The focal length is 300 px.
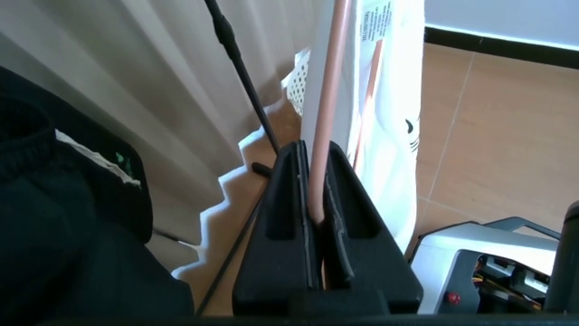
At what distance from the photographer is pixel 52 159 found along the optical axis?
32.8cm

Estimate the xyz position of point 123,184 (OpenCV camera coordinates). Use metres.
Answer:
(-0.273, 0.038, 0.480)

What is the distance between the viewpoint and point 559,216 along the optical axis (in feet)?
3.371

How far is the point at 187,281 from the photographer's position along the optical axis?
1.195m

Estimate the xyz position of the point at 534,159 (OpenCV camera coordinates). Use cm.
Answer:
(95.5, -0.5, 113.3)

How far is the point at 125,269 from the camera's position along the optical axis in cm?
38.0

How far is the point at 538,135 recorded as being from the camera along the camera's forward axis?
116.9 centimetres

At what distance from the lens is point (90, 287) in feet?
1.018

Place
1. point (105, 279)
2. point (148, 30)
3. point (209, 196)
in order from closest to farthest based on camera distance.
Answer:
1. point (105, 279)
2. point (148, 30)
3. point (209, 196)

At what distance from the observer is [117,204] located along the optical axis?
0.463 metres

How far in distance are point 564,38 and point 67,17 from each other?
5.687 ft

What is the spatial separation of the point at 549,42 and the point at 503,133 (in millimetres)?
468

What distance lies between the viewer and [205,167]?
3.857 ft

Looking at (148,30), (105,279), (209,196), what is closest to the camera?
(105,279)

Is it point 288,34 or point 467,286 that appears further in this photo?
point 288,34

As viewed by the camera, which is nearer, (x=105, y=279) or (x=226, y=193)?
(x=105, y=279)

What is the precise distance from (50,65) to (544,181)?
5.005ft

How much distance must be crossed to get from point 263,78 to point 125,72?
2.200 ft

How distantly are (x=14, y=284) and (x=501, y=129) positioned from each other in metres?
1.499

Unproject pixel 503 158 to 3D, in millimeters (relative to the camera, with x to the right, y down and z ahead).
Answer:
(854, -9, 1159)

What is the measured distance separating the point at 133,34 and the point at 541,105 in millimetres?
1520

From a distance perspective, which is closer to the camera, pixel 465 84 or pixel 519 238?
pixel 519 238

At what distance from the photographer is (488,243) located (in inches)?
31.69
